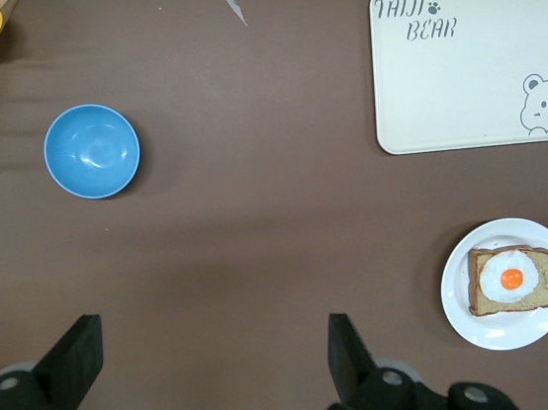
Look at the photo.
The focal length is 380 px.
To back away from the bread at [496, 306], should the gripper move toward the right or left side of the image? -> left
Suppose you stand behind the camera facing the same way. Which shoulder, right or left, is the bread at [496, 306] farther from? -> left
